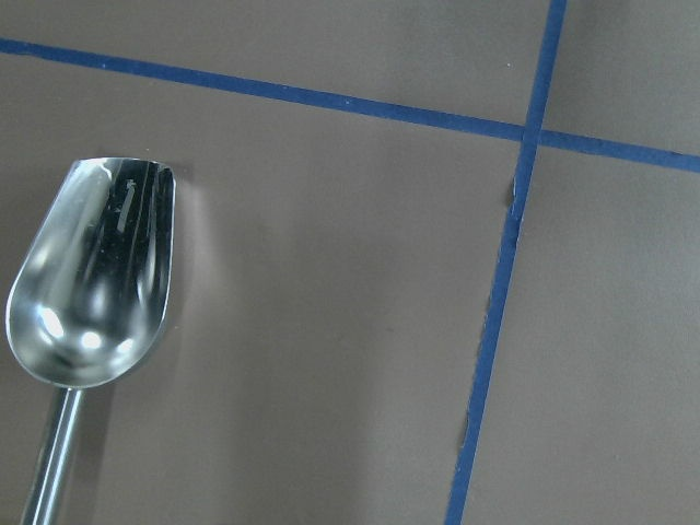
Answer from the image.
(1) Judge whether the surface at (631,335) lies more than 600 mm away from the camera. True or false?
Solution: False.
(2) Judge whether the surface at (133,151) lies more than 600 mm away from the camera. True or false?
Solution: False.
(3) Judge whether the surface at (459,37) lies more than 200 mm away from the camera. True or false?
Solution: True.
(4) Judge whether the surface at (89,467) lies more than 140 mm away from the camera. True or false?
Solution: True.
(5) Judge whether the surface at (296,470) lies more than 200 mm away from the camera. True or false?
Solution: True.
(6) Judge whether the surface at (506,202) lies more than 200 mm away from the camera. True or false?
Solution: True.
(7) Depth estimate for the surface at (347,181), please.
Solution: 331 mm.
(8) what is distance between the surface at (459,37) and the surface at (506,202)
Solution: 112 mm.
